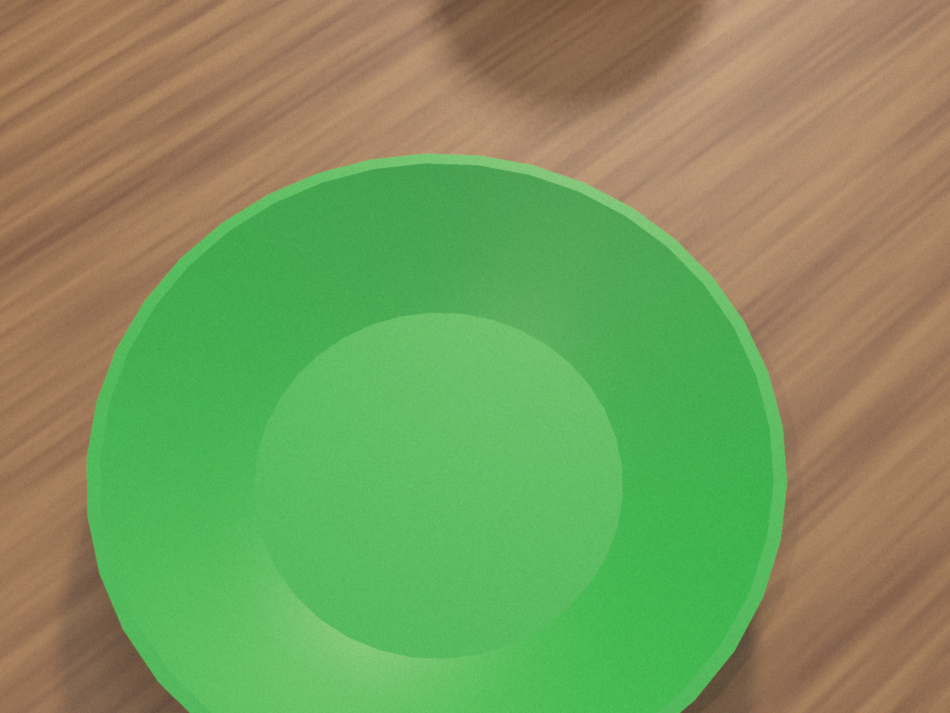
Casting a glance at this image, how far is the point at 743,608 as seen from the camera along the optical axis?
278mm

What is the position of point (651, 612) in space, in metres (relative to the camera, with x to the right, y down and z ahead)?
(0.039, 0.057, 0.290)

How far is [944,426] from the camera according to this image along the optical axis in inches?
12.79

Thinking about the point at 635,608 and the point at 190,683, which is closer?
the point at 190,683

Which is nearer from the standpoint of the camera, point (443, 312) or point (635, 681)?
point (635, 681)

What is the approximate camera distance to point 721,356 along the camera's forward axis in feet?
1.01

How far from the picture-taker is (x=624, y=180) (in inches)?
14.01

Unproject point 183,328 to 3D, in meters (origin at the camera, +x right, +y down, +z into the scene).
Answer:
(-0.070, -0.007, 0.312)

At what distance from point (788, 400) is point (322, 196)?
12.7 centimetres

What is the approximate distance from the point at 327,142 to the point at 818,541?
16.8 centimetres

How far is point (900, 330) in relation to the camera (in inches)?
13.26

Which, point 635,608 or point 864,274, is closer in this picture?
point 635,608

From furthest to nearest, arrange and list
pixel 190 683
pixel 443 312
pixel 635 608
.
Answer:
pixel 443 312, pixel 635 608, pixel 190 683

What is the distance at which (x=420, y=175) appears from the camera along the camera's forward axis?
328 millimetres

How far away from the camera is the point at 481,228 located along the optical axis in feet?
1.08

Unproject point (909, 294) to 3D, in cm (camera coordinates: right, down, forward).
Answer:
(11.4, -1.6, 34.1)

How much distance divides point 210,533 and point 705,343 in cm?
12.4

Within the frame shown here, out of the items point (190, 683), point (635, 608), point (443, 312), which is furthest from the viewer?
point (443, 312)

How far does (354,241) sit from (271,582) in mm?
87

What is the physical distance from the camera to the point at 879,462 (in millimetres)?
320

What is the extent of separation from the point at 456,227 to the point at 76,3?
141mm

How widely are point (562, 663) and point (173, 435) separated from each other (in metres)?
0.10

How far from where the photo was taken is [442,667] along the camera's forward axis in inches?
11.47
